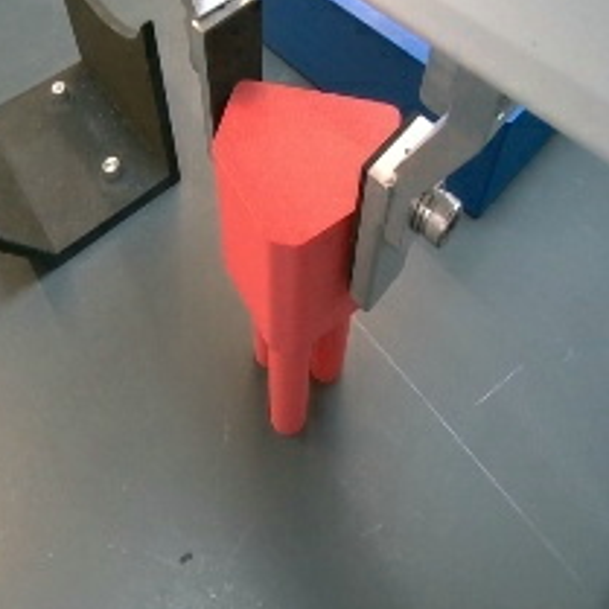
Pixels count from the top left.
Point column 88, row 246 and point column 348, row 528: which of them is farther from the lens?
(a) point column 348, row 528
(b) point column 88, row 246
(b)
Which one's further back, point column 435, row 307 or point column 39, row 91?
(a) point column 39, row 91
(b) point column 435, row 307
(a)
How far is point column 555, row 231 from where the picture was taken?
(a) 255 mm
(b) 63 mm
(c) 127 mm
(a)
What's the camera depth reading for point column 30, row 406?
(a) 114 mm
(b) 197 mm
(b)
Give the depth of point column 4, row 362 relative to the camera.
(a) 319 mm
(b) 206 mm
(b)
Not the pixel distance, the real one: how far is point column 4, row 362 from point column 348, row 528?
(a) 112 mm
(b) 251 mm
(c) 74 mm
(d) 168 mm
(d)
